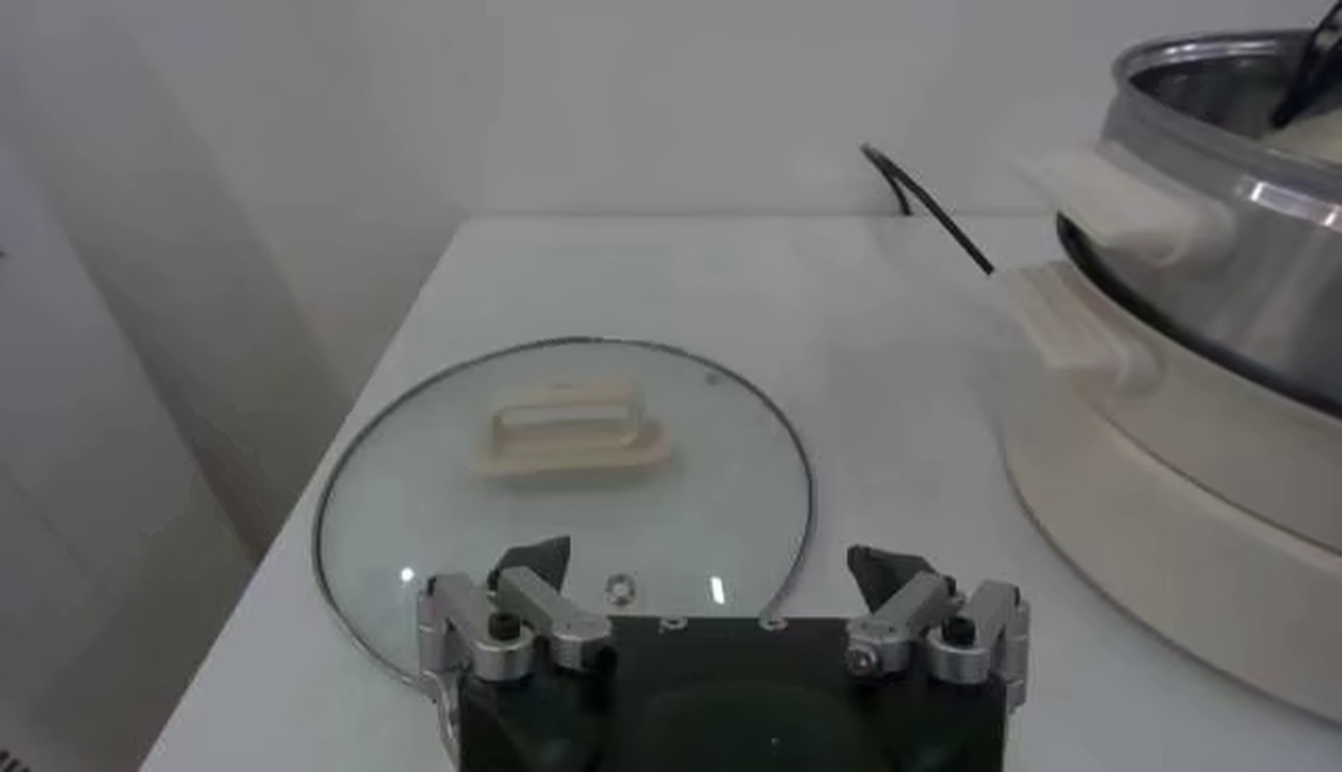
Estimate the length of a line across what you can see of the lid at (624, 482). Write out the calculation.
True span ~ 28.0 cm
Endpoints: (314, 539), (801, 450)
Apparent span = sqrt((801 - 314)**2 + (539 - 450)**2) = 495 px
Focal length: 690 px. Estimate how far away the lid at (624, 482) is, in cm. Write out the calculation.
Depth = focal length * true span / apparent span = 690 * 28.0 / 495 = 39.0 cm
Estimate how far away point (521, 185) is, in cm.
66.8
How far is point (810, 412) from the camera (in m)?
0.46
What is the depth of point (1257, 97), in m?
0.36
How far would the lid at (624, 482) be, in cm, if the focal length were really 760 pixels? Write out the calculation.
Depth = focal length * true span / apparent span = 760 * 28.0 / 495 = 43.0 cm
